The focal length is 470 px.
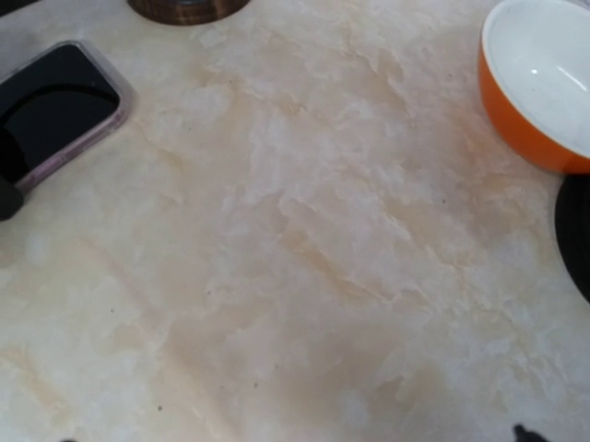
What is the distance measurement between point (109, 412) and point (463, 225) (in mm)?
200

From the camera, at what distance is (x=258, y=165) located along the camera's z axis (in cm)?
25.0

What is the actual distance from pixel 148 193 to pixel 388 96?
151mm

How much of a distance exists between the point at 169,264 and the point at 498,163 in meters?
0.194

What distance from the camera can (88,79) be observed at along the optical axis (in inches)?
9.95

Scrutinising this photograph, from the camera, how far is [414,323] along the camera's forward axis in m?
0.222

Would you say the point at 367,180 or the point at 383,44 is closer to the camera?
the point at 367,180

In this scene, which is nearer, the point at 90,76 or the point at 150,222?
the point at 150,222

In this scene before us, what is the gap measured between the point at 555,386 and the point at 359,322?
0.356ft

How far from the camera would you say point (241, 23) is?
0.291 m

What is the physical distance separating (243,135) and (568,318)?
0.668 feet

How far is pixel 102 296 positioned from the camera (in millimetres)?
216

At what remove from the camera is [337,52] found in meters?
0.286

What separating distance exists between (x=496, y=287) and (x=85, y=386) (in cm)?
20.8

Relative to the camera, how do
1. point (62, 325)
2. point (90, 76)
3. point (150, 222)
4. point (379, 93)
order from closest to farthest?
point (62, 325) → point (150, 222) → point (90, 76) → point (379, 93)

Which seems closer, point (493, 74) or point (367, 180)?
point (493, 74)

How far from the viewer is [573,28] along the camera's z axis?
254 mm

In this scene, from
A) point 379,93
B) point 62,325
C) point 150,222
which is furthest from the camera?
point 379,93

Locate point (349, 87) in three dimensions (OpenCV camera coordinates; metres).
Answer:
(0.036, -0.081, 0.276)

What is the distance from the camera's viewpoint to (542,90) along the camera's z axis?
27.0cm

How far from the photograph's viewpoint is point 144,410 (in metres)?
0.197

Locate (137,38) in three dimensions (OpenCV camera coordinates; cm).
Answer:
(-9.7, -11.7, 28.0)

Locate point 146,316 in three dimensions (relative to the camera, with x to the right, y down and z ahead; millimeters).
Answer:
(-68, 45, 214)
